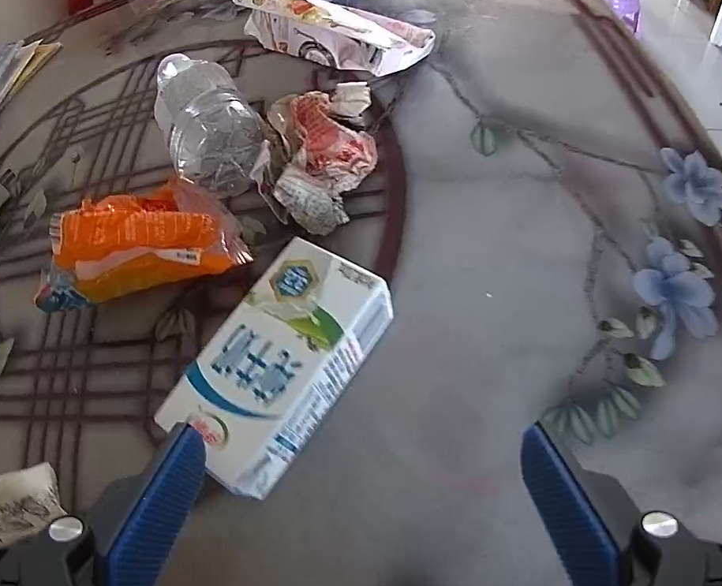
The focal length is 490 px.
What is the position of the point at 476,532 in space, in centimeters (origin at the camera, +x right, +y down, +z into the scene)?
(5.0, 10.4, 19.0)

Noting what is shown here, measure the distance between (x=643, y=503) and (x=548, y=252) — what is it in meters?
0.141

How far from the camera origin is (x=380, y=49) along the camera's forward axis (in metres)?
0.288

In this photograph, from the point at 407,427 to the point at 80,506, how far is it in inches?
7.21

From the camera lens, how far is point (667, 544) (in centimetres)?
6.5

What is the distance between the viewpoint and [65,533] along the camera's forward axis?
2.73 inches

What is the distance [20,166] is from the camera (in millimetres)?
373

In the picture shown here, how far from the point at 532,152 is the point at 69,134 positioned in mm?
395

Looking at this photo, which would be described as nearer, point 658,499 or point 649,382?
point 658,499

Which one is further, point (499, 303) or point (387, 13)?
point (387, 13)

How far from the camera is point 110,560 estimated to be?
2.67 inches

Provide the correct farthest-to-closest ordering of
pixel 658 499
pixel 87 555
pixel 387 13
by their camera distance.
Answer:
pixel 387 13, pixel 658 499, pixel 87 555

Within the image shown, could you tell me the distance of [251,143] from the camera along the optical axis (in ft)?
0.893

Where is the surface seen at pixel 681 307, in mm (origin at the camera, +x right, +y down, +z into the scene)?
(175, 7, 224)

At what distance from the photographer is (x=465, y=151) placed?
0.293 meters

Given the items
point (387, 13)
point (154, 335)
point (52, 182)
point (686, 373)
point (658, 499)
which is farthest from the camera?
point (387, 13)

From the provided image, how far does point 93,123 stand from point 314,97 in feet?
0.852

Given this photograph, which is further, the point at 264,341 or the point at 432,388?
the point at 432,388

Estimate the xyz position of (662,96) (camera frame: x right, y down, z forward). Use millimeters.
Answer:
(234, -154, 303)

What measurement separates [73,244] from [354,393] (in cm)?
15.9

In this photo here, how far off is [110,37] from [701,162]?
0.615 m

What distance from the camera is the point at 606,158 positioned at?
278 millimetres

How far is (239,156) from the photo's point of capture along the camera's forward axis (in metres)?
0.275
